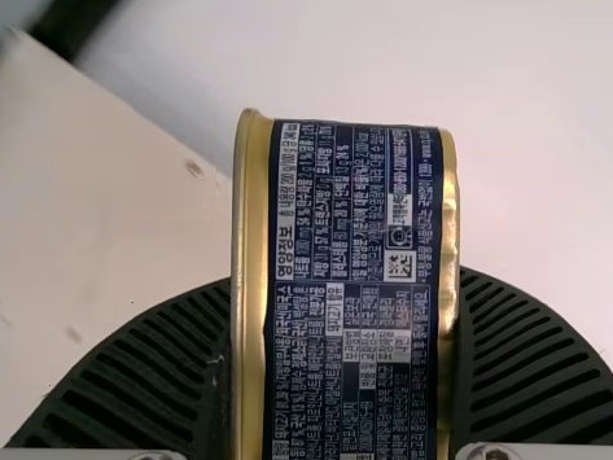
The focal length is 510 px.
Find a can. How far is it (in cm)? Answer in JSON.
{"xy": [346, 211], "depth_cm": 10.5}
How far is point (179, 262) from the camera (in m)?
0.496
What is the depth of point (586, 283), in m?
0.760
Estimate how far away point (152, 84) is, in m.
0.538
